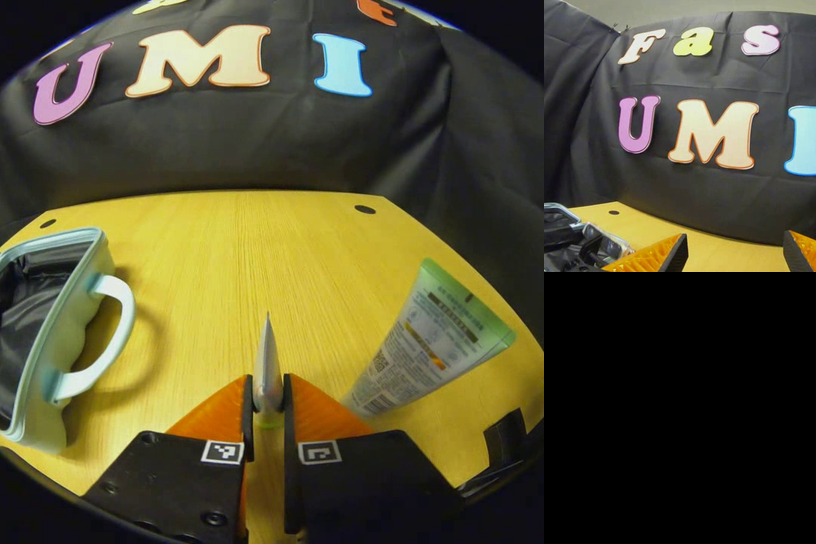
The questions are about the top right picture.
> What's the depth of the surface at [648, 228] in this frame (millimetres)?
About 734mm from the camera.
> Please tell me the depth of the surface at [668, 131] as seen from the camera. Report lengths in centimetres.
Maybe 86.6cm.
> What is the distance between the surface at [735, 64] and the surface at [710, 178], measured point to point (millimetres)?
Estimated: 598mm.
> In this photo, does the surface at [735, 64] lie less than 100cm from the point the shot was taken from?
Yes.
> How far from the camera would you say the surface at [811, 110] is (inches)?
It's roughly 24.2in from the lens.
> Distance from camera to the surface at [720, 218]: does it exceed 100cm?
No.
